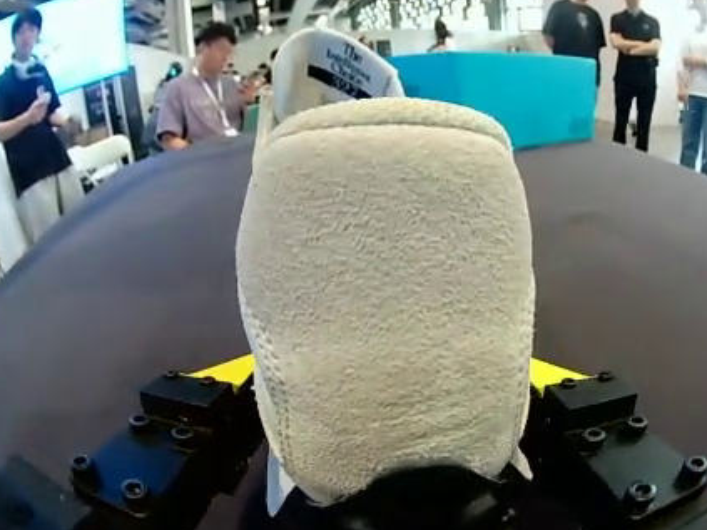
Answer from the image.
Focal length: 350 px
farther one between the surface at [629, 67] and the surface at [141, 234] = the surface at [629, 67]
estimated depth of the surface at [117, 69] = 157 cm
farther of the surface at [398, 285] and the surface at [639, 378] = the surface at [639, 378]
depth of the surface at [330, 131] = 6 cm
